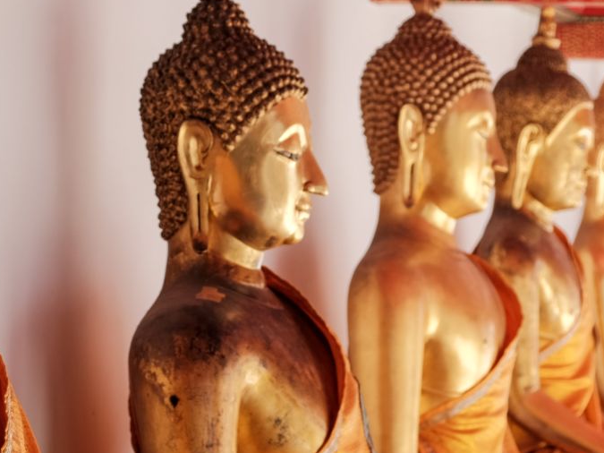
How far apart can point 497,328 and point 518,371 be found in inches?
19.2

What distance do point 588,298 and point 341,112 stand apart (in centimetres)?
86

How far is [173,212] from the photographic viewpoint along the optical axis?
3.04 m

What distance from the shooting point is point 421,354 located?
143 inches

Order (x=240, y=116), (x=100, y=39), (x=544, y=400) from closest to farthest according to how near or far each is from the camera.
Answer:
(x=240, y=116) < (x=100, y=39) < (x=544, y=400)

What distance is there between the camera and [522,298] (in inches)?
175

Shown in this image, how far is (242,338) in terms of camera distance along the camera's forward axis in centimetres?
286

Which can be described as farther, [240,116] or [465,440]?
[465,440]

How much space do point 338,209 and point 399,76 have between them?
119cm

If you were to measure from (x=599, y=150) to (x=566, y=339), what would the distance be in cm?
99

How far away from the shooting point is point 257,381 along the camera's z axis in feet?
9.39

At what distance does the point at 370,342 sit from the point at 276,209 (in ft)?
2.36

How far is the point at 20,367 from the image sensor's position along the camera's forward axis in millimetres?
3197

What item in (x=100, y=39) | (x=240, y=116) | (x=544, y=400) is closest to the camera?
(x=240, y=116)

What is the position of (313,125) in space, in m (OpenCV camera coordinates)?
(0.03, -0.27, 4.77)

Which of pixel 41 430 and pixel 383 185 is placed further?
pixel 383 185

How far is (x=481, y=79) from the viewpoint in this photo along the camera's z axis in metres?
3.85

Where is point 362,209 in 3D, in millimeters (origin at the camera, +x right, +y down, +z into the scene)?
(183, -52, 5264)

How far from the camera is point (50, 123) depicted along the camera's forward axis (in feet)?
10.8

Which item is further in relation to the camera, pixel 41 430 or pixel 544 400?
pixel 544 400

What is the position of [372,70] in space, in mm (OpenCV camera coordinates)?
(156, -345, 3871)

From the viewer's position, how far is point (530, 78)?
4563mm

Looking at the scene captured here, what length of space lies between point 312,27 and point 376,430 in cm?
145
